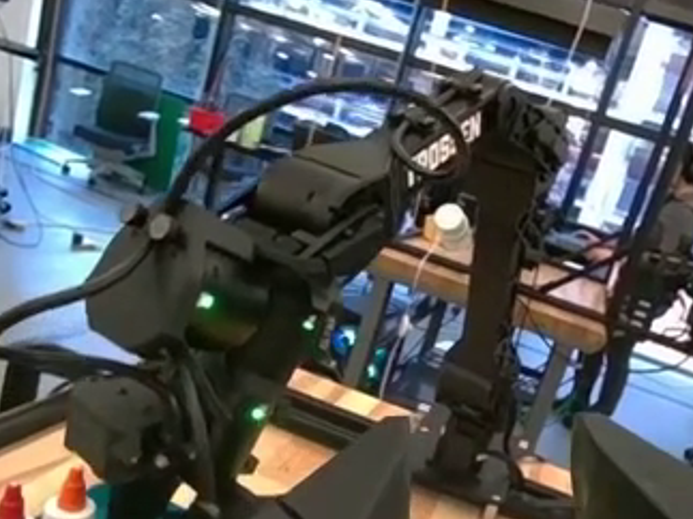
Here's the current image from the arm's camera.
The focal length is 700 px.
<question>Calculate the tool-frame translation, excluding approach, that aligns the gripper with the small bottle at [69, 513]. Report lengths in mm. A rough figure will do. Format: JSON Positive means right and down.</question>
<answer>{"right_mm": -218, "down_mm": 178}</answer>
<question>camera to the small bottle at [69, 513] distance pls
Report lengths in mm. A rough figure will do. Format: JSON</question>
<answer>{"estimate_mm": 393}</answer>
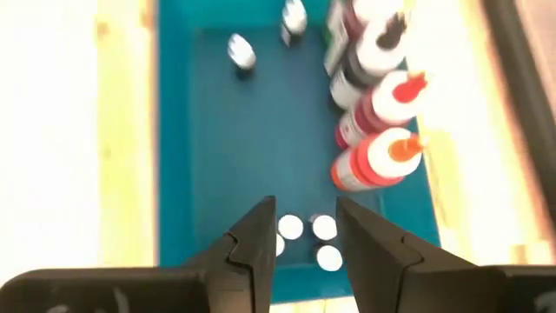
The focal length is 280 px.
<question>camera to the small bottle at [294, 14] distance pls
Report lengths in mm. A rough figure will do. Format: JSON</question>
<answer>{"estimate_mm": 238}</answer>
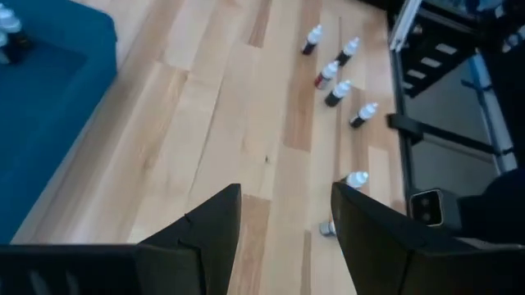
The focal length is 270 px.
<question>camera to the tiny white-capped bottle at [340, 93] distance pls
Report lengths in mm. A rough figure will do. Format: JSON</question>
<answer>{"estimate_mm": 365}</answer>
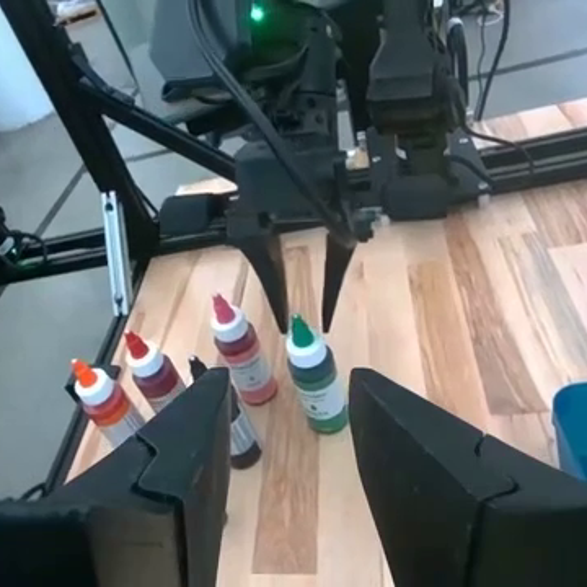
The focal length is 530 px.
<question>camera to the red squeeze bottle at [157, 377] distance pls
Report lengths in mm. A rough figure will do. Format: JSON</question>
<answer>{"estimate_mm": 428}</answer>
